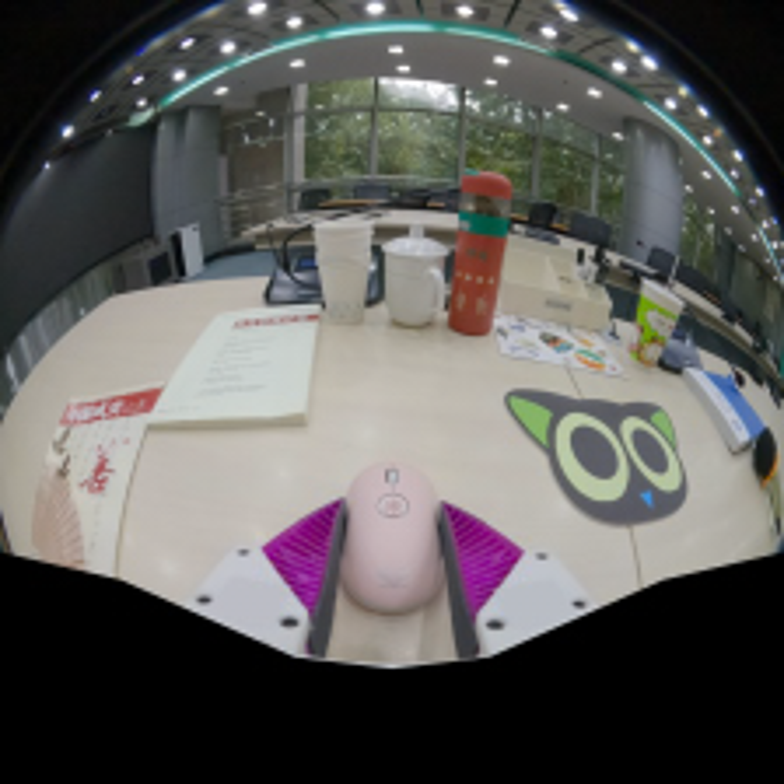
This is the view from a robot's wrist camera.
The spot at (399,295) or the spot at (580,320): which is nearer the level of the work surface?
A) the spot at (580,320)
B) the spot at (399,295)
A
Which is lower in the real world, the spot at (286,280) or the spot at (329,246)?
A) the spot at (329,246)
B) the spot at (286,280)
B
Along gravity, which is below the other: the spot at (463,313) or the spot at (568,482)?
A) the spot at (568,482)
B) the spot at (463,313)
A
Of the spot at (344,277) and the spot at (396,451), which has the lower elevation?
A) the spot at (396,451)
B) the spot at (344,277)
A
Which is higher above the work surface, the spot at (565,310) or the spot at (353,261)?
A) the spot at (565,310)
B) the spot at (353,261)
B
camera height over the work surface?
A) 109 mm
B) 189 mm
B
